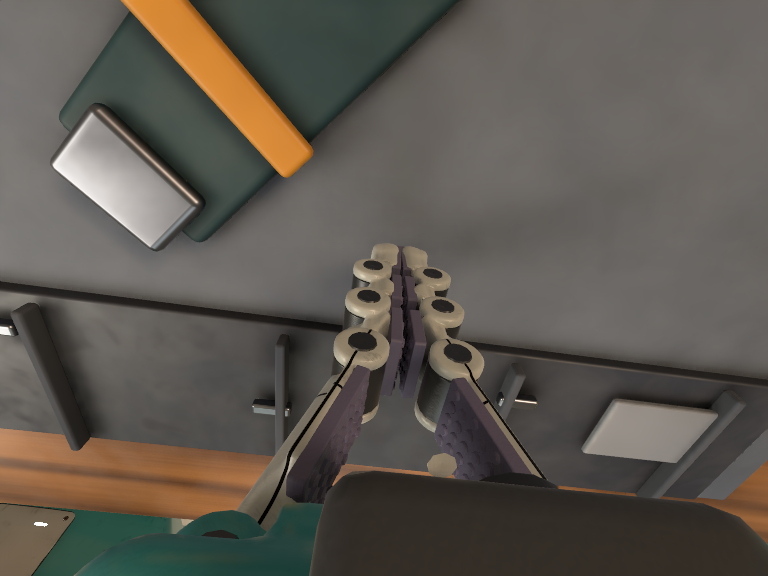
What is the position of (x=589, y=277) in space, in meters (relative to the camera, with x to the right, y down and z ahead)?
(0.112, -0.006, 0.188)

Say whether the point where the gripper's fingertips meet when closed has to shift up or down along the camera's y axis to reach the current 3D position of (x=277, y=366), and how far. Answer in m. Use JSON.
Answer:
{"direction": "down", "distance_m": 0.046}

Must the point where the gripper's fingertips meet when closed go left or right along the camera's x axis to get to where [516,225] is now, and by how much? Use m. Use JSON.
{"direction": "right", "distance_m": 0.061}

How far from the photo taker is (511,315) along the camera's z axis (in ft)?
0.659

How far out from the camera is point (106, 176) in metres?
0.148

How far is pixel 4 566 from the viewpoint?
1.083 feet

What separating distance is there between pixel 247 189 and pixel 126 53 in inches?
2.49

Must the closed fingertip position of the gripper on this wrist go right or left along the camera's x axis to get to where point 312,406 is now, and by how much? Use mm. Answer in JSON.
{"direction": "left", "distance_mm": 22}

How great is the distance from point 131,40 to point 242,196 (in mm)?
66

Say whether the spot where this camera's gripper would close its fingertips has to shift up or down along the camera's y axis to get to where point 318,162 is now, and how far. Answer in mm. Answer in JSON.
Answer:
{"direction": "up", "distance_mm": 57}

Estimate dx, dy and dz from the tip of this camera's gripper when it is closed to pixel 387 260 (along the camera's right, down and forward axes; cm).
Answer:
(-0.4, -0.9, -0.9)

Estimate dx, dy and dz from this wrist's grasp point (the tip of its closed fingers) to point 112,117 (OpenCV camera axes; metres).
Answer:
(-0.116, -0.067, -0.010)

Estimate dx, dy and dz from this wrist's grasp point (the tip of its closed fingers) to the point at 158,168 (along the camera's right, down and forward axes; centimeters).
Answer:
(-10.2, -4.9, -0.2)

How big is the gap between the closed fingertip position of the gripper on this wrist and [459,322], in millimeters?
45

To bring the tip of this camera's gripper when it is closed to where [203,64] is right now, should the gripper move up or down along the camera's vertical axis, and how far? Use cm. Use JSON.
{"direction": "up", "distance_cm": 8.1}

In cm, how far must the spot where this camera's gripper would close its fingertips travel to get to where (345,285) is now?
5.1

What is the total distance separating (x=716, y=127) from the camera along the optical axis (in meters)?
0.152

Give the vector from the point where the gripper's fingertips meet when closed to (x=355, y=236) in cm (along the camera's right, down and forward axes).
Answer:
(-2.1, -2.5, 2.9)

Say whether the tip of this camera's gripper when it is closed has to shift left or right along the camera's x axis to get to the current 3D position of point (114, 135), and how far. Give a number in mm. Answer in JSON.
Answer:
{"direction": "left", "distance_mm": 116}

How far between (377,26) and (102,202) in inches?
5.47
